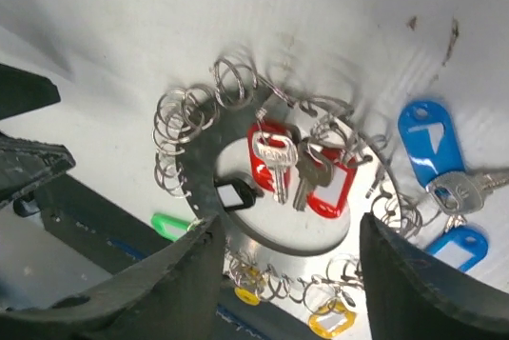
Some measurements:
**Could a parallel gripper set to 5 centimeters close around the blue key at [423, 121]? Return a boolean.**
True

**In this picture, how far from the camera is the blue key at [423, 121]? Answer in centimeters.**
17.3 centimeters.

**What is the direct line distance between the blue key at [423, 121] and the green tag at [168, 226]? Answer in centimeters.**
21.1 centimeters.

**What is the depth value of the yellow tag at [328, 321]? Answer in centimeters.**
29.4 centimeters.

